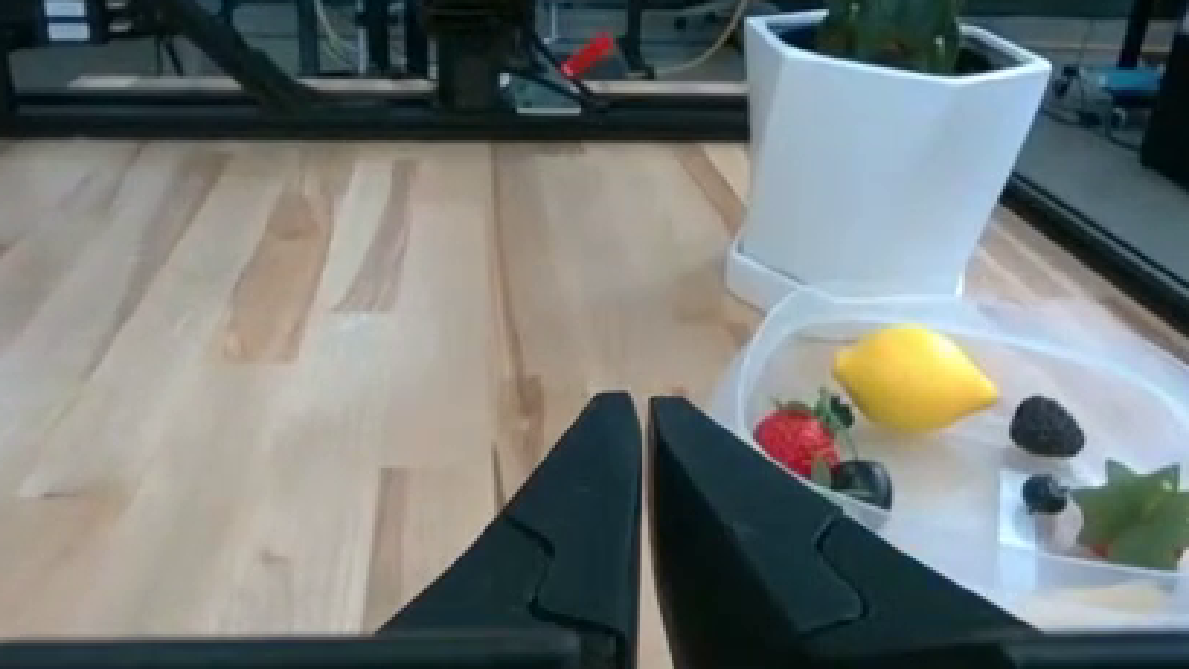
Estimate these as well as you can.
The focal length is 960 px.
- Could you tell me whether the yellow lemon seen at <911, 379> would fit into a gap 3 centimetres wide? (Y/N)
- N
